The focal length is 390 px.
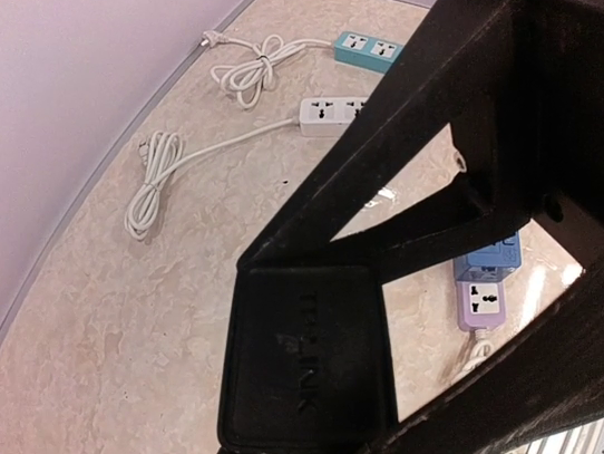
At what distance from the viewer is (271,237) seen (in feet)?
0.239

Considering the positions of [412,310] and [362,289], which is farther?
[412,310]

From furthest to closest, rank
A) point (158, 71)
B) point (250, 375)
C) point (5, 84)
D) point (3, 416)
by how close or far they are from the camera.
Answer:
point (158, 71)
point (3, 416)
point (5, 84)
point (250, 375)

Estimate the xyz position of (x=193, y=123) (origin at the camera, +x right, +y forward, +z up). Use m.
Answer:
(-0.173, 0.599, 0.166)

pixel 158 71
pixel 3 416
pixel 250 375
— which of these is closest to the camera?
pixel 250 375

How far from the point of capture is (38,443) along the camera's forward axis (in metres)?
0.406

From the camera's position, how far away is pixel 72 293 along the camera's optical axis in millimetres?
499

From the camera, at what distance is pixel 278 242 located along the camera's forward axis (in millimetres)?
73

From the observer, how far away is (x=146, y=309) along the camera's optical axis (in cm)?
47.4

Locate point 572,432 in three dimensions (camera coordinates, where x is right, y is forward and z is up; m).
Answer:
(0.311, 0.334, -0.234)

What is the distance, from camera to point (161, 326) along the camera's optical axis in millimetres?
462

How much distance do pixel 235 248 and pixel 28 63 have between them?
38.9cm

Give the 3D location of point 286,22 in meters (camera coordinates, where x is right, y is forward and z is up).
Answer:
(-0.029, 0.689, 0.392)

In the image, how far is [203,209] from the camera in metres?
0.527

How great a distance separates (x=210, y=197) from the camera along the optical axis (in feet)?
1.746

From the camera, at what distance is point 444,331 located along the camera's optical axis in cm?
41.5

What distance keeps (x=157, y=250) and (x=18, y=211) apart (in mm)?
240

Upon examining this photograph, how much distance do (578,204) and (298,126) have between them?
0.518 m

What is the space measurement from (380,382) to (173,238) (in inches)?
19.29

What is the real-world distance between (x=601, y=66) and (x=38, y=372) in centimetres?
63.5

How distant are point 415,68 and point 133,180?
58.0 centimetres

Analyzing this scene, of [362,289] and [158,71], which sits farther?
[158,71]

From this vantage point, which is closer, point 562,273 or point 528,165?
point 528,165
